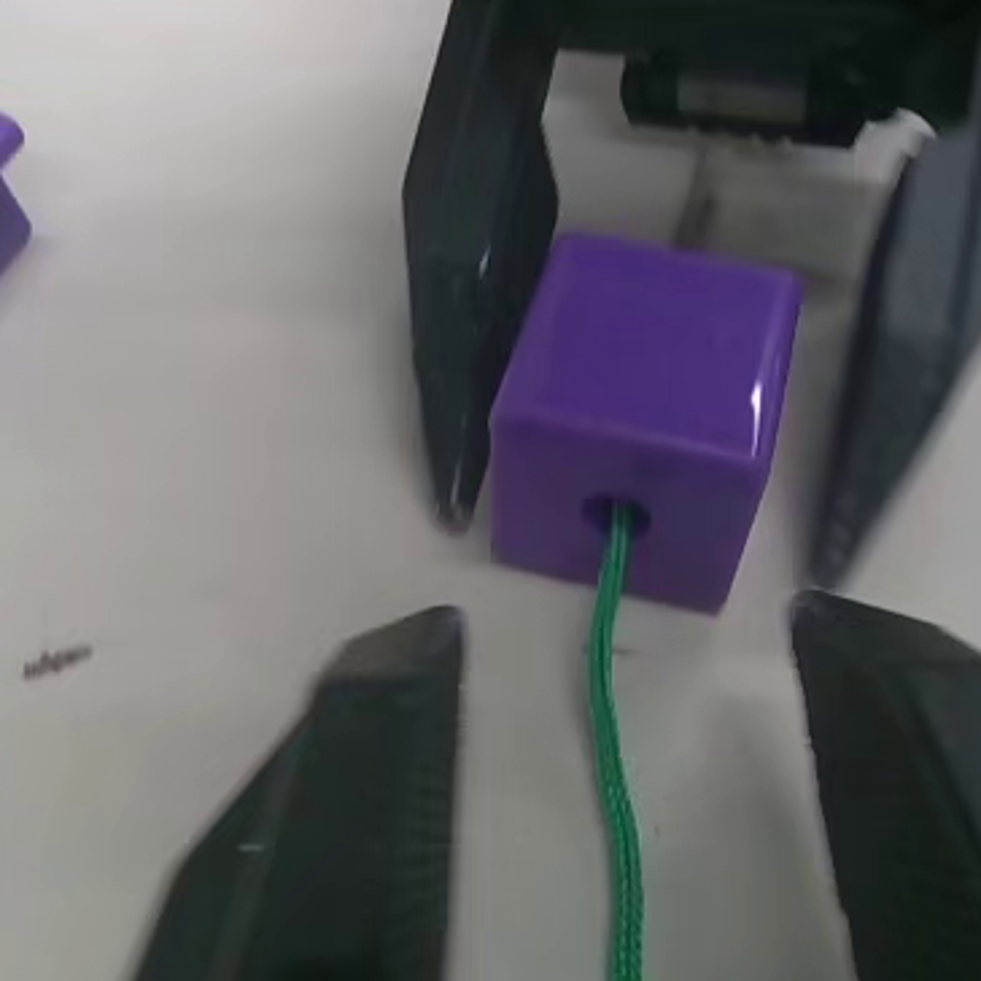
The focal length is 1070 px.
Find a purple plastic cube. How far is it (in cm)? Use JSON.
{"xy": [645, 381], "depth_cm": 10.7}
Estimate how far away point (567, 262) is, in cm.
11.7
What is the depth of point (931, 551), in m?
0.130
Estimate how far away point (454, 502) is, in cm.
12.6
